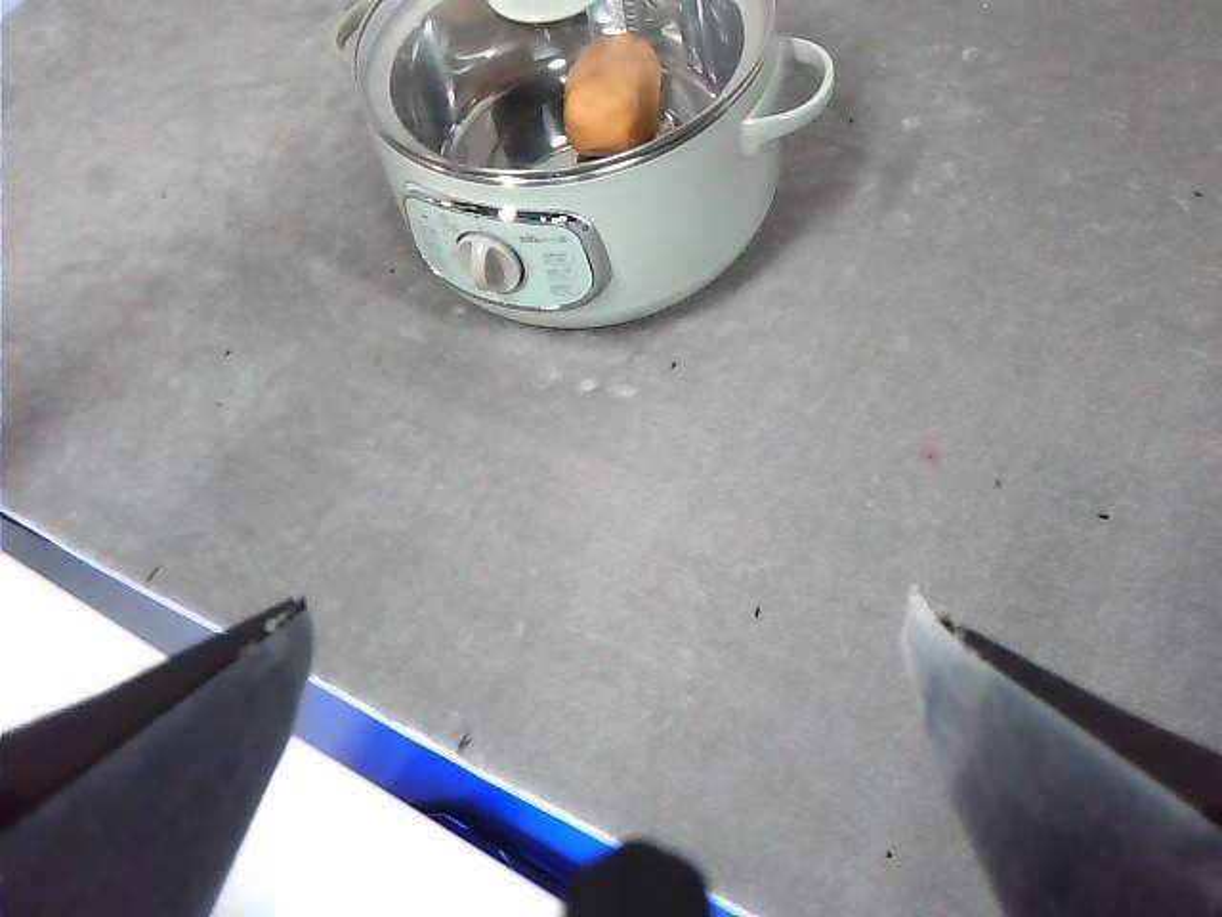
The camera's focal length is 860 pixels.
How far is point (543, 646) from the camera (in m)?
0.448
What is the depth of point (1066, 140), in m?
0.575
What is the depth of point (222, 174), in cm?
66.4
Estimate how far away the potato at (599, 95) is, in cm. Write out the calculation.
Actual size ≈ 5.7 cm
Opposite edges: (566, 95), (659, 95)
Size in pixels = 659 − 566 = 93 px
Depth = focal length × actual size ÷ size in pixels = 860 × 5.7 ÷ 93 = 52.7 cm
